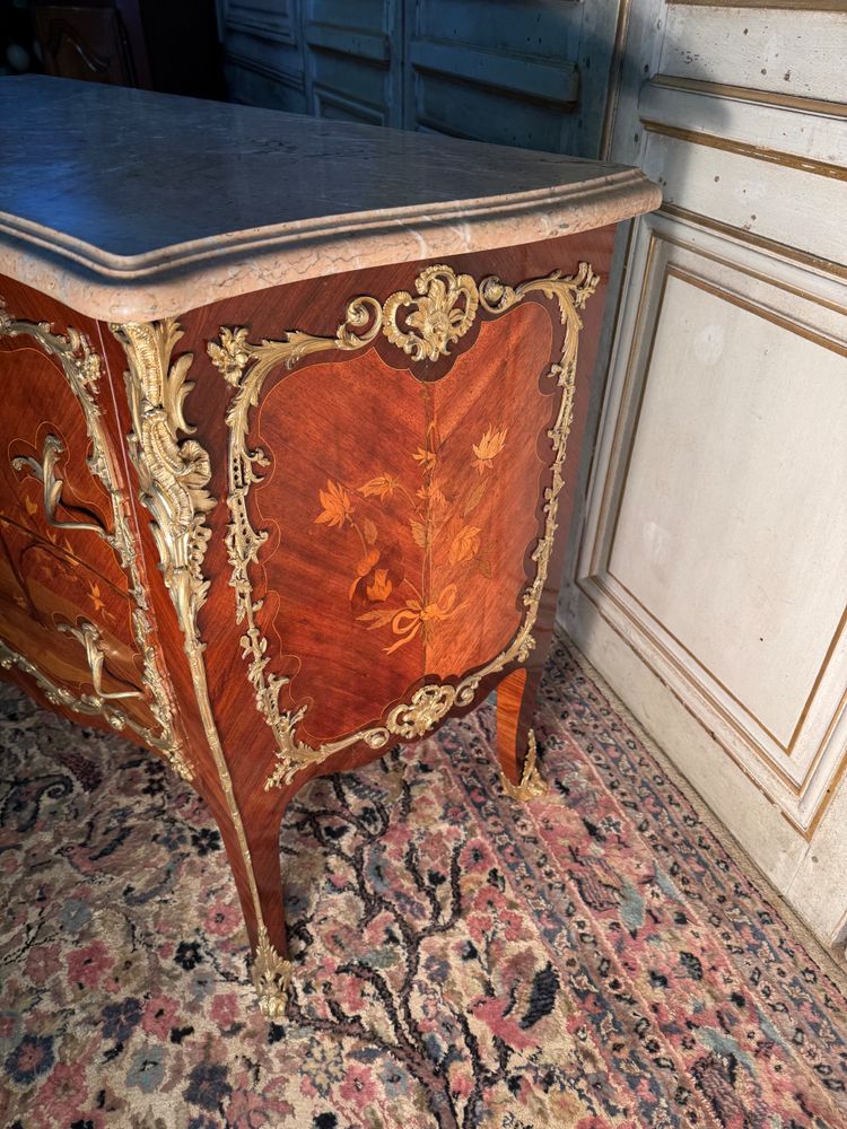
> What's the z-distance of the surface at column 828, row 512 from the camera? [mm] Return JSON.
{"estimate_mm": 1409}
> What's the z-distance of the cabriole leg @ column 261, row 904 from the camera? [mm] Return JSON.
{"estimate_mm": 1439}
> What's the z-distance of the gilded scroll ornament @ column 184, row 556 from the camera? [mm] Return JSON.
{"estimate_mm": 1110}
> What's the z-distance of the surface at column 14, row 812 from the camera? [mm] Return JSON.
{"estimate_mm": 1733}
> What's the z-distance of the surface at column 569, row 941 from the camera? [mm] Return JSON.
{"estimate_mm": 1545}
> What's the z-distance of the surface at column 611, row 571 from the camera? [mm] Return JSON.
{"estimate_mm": 1923}
